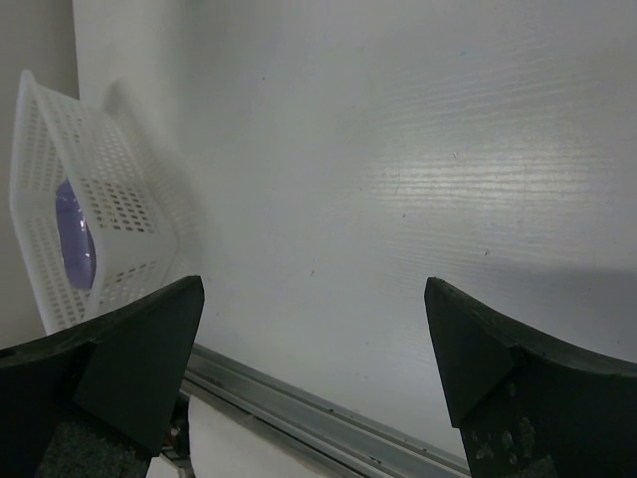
Prompt: my fingertips and the plastic bin at pixel (65, 139): how far apart? (Unit: cm)
Response: 43.8

